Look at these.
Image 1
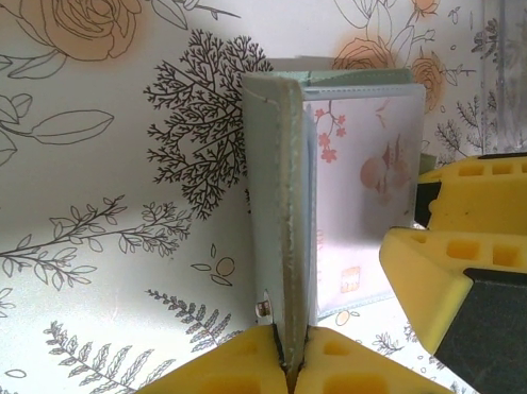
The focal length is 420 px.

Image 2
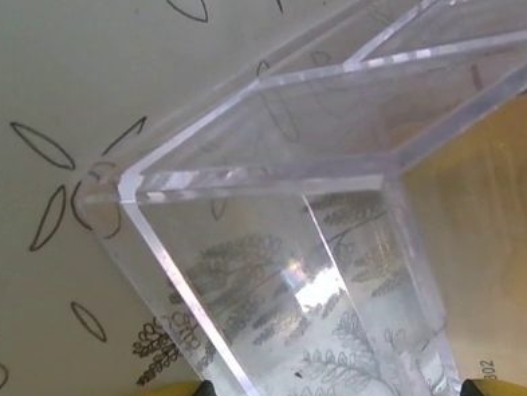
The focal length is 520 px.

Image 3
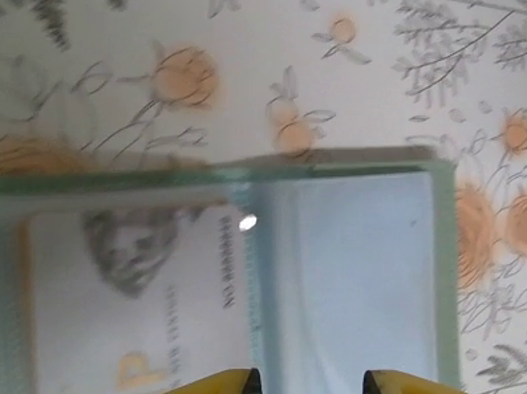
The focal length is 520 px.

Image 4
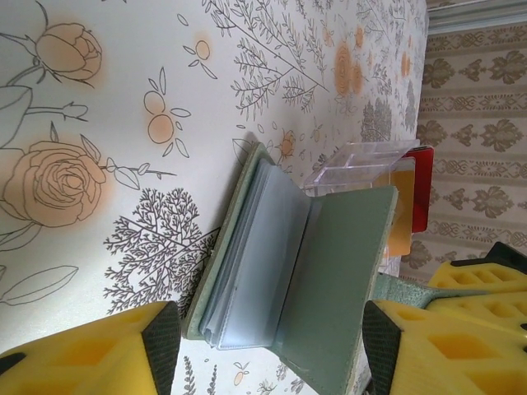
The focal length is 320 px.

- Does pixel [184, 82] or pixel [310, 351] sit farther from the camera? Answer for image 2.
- Pixel [310, 351].
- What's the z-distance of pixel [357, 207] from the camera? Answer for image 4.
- 0.170 meters.
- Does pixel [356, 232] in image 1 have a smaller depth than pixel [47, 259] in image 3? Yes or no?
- No.
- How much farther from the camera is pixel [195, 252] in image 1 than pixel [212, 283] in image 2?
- 0.047 meters.
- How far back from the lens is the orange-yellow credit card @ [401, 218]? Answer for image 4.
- 0.279 meters.
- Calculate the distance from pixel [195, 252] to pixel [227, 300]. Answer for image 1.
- 0.024 meters.
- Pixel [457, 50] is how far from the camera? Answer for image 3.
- 0.195 meters.
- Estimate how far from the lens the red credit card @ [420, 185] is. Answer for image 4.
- 0.289 meters.
